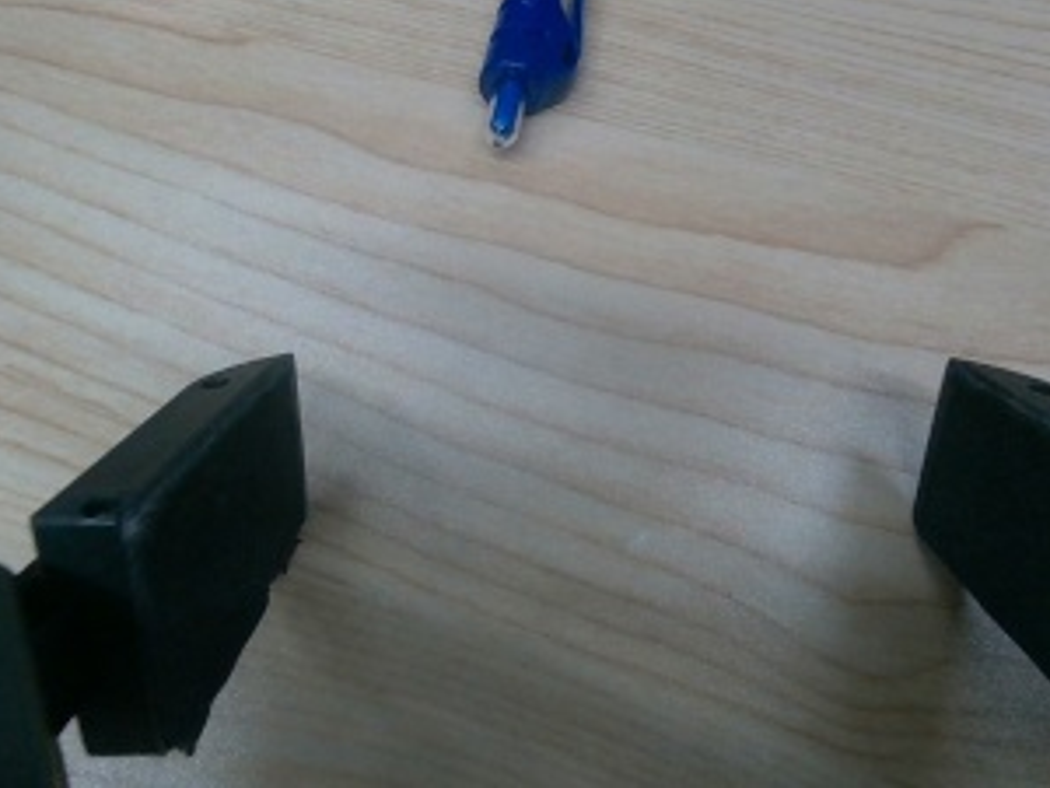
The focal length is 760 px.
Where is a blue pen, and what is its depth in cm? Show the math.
Location: (526, 75)
Edge pixels: (496, 33), (580, 58)
Apparent size = √((580 − 496)² + (58 − 33)²) = 88 px
True size ≈ 1.5 cm
Depth = focal length × true size ÷ apparent size = 760 × 1.5 ÷ 88 = 13.0 cm
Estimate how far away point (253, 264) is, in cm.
12.3
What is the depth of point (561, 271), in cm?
12.2
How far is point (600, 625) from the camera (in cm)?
10.4
